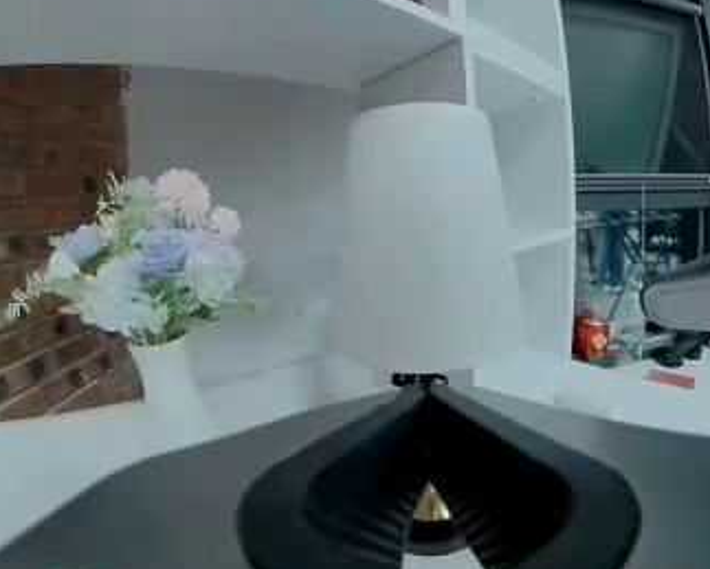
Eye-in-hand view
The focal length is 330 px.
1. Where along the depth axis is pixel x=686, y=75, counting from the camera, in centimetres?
81 centimetres.
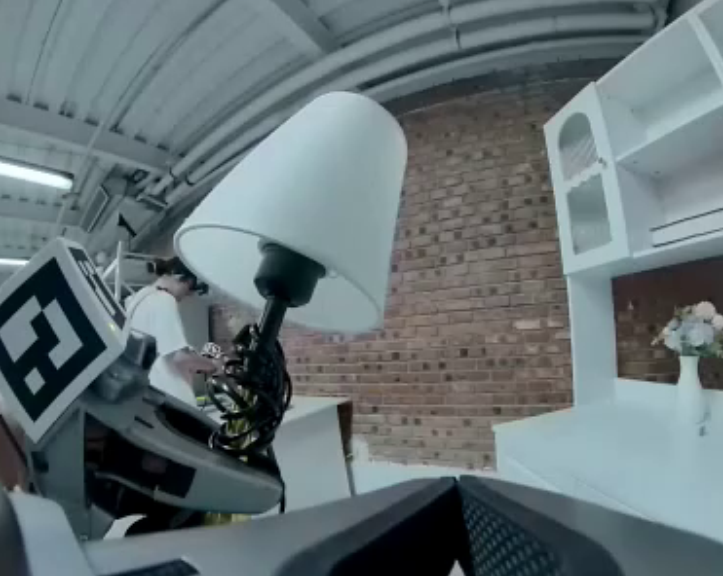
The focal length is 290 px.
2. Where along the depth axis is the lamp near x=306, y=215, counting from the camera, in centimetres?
18 centimetres.
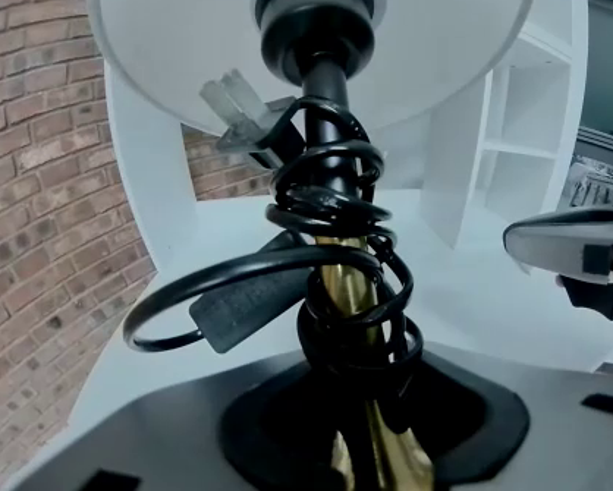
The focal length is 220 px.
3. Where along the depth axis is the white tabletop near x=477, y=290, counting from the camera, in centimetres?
34 centimetres.
